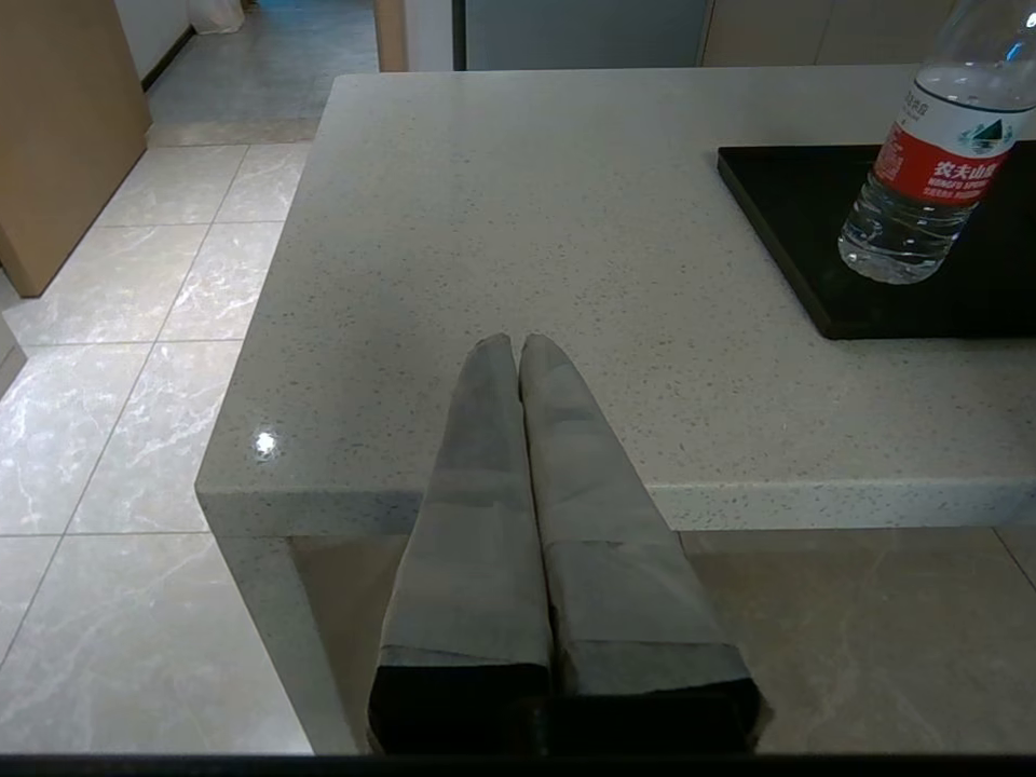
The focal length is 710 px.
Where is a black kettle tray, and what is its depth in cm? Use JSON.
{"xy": [1018, 287], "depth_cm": 47.8}
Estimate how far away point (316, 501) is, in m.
0.37
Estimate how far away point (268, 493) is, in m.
0.37
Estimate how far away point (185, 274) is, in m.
2.13
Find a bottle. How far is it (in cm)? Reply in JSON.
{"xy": [984, 77], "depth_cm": 39.3}
